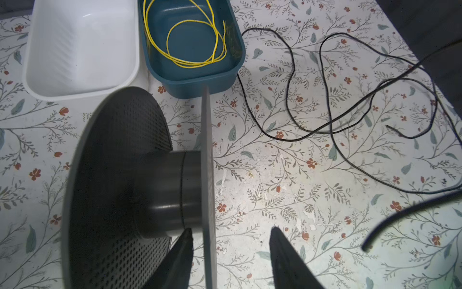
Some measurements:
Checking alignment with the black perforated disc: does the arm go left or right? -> Left.
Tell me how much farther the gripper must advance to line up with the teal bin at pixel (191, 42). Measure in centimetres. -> 34.4 centimeters.
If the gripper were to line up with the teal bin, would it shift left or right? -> Left.
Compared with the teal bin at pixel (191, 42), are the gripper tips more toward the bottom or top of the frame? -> Bottom.
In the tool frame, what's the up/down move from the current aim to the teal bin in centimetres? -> 11.5 centimeters up.
